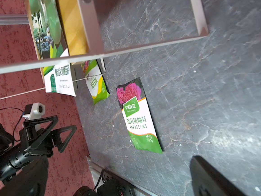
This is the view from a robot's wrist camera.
wrist cam: the seed bag at (43, 24) above or below the jaws' center line, how far
[centimeters] Answer in a sentence. Nudge it 5.9 cm up.
would 7.2 cm of forward travel leave the gripper short of the seed bag at (43, 24) Yes
How far do I need to slide sideways to line up with the seed bag at (43, 24)? [centimeters] Answer in a sentence. It's 9.8 cm to the left.
